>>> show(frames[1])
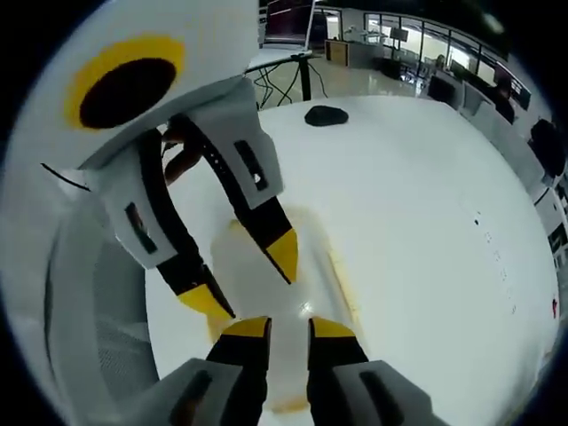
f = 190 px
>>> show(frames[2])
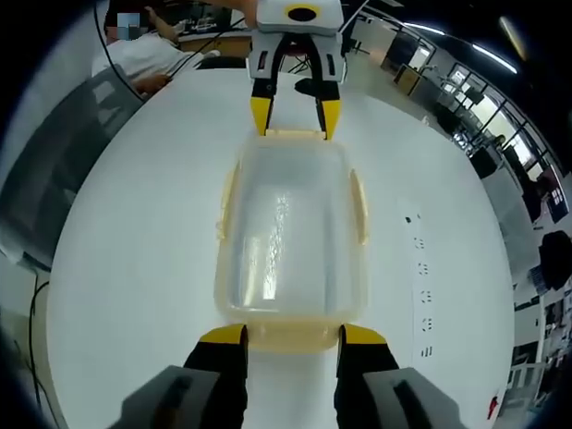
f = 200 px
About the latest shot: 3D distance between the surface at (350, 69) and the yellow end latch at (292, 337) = 450cm
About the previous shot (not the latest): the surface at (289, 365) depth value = 17cm
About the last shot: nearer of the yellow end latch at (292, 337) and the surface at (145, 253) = the yellow end latch at (292, 337)
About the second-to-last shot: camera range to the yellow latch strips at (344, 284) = 20cm
